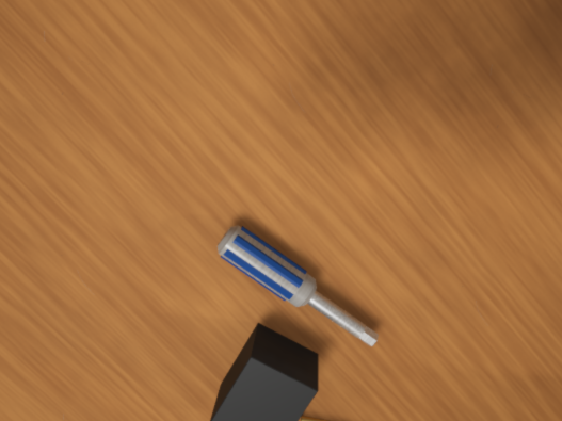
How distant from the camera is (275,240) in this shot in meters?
0.31

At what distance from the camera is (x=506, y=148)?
287 millimetres

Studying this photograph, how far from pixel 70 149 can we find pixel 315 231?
0.14 meters

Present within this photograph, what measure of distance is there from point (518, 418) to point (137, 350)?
0.787ft

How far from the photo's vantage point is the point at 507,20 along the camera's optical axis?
0.880 feet

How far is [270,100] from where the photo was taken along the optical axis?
288 mm

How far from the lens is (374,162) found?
29.4 centimetres

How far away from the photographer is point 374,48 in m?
0.28

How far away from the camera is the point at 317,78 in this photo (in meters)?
0.28

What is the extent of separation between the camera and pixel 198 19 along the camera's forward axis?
0.914ft

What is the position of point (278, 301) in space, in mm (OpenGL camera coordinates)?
(-1, -53, -323)

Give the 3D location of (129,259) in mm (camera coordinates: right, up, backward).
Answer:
(-88, -28, -321)

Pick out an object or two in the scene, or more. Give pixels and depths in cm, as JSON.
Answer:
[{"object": "block", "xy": [266, 390], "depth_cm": 29.7}, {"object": "screwdriver", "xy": [285, 278], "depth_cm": 29.7}]
